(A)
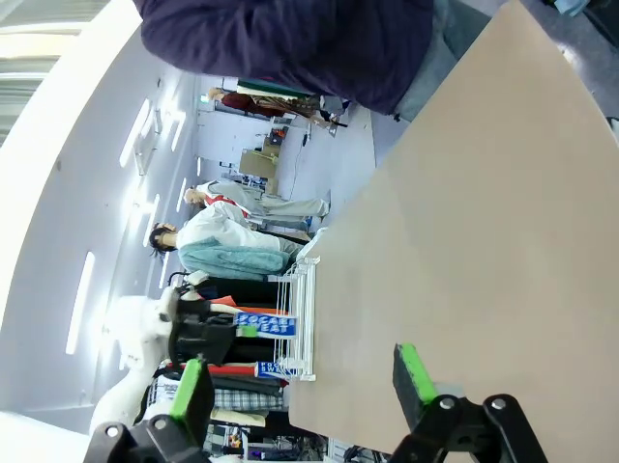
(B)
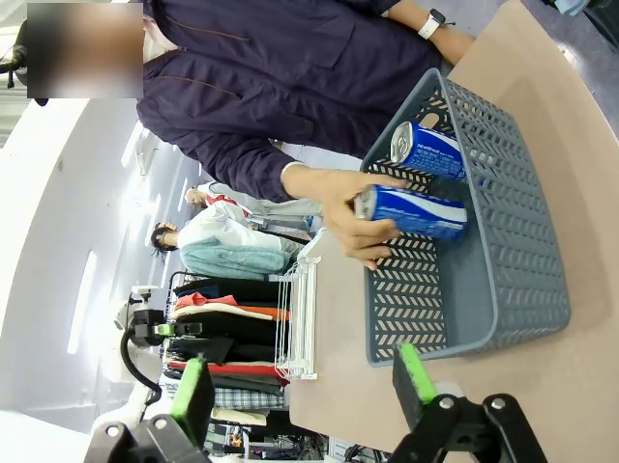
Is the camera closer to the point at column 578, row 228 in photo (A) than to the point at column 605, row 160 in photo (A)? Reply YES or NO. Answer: NO
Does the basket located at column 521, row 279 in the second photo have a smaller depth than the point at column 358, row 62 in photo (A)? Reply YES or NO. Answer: YES
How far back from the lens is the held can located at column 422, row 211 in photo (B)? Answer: 0.459 m
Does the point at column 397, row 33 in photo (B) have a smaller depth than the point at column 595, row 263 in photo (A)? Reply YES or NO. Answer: NO
